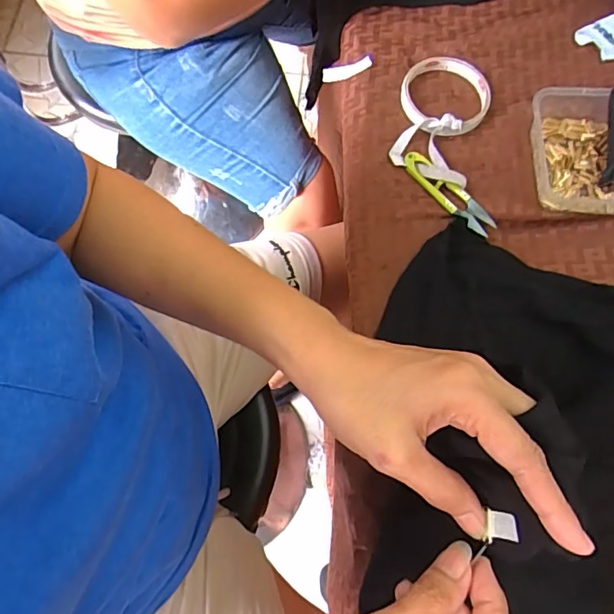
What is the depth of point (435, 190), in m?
0.434
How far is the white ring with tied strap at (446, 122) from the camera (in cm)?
46.0
